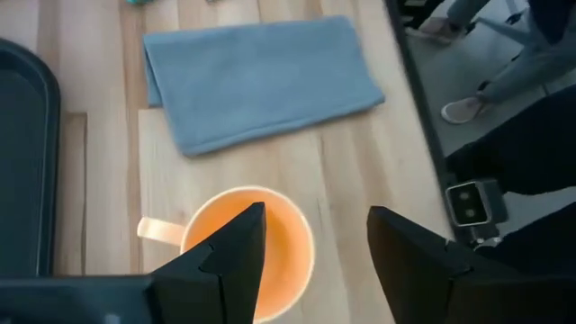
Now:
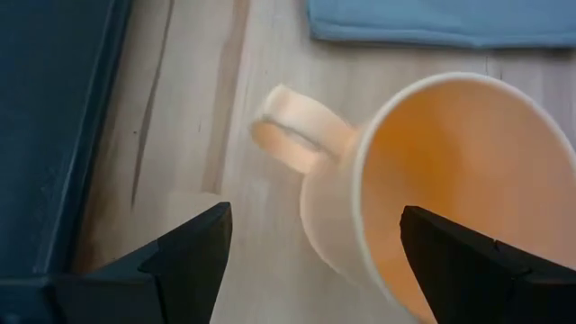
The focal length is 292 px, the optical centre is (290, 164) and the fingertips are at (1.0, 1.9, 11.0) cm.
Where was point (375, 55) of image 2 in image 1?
[234, 150]
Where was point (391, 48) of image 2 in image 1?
[244, 143]
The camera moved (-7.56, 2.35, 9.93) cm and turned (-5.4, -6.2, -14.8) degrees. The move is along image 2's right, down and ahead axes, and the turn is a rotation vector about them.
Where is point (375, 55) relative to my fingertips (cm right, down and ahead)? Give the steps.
In image 1: (234, 150)
Lens distortion: small
Without the rotation = (234, 150) rotated by (5.4, 6.2, 14.8) degrees = (274, 113)
Shift in x = 274 - 375 = -101 px
Pixels from centre = 274 - 290 = -16 px
Depth = (focal length * move right - pixels from centre * move ahead) / shift = (292 * (-7.56) - (-16) * 9.93) / (-101) = (-2207.52 - (-158.88)) / (-101) = -2048.64 / (-101) = 20.3 cm
Right of the camera: about 6.0 cm
Down from the camera: about -7.7 cm
Offset = (right, down, depth) - fingertips = (6.0, -7.7, 20.3) - (1.0, 1.9, 11.0) = (5.0, -9.6, 9.3) cm
Between the fingers? no
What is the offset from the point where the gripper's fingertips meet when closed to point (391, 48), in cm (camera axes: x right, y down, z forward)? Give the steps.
In image 1: (244, 143)
Lens distortion: small
Without the rotation = (244, 143) rotated by (5.4, 6.2, 14.8) degrees = (286, 109)
Shift in x = 286 - 391 = -105 px
Pixels from centre = 286 - 290 = -4 px
Depth = (focal length * move right - pixels from centre * move ahead) / shift = (292 * (-7.56) - (-4) * 9.93) / (-105) = (-2207.52 - (-39.72)) / (-105) = -2167.8 / (-105) = 20.6 cm
Right of the camera: about 7.3 cm
Down from the camera: about -8.3 cm
Offset = (right, down, depth) - fingertips = (7.3, -8.3, 20.6) - (1.0, 1.9, 11.0) = (6.3, -10.2, 9.6) cm
Between the fingers? no
